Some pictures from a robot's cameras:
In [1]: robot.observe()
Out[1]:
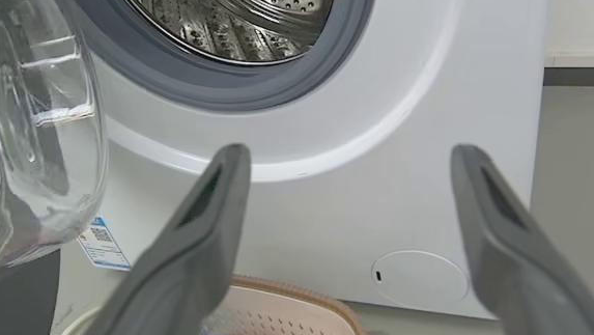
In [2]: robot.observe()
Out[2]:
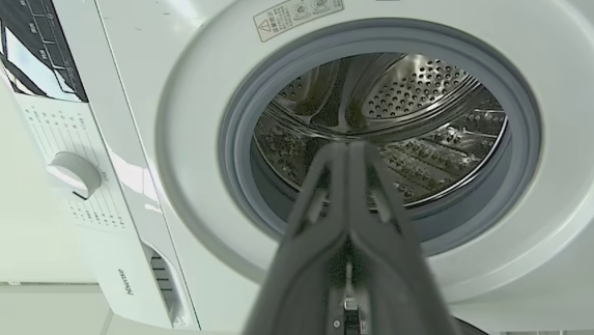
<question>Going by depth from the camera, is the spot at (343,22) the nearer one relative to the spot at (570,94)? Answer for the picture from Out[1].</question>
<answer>yes</answer>
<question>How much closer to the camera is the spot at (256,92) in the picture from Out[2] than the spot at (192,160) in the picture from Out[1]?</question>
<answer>105 mm</answer>
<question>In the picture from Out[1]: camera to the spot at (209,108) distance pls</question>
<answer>551 mm</answer>
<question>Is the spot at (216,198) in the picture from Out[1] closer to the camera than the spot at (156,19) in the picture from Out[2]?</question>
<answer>yes</answer>
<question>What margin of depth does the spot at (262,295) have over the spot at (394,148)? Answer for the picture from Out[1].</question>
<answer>93 mm</answer>
